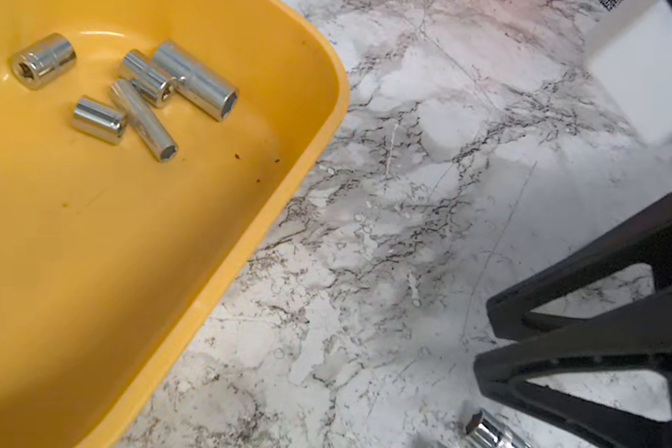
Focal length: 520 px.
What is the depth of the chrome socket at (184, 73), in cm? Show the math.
Actual span ≈ 4.7 cm
Opposite edges: (155, 53), (233, 109)
Span in the image = √((233 − 155)² + (109 − 53)²) = 96 px
Distance = focal length × actual span ÷ span in the image = 520 × 4.7 ÷ 96 = 25.5 cm
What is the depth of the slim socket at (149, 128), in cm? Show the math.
Actual span ≈ 4.6 cm
Opposite edges: (115, 82), (171, 158)
Span in the image = √((171 − 115)² + (158 − 82)²) = 94 px
Distance = focal length × actual span ÷ span in the image = 520 × 4.6 ÷ 94 = 25.4 cm
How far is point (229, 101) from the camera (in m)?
0.27
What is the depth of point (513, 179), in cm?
34.3
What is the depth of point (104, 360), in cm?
18.9
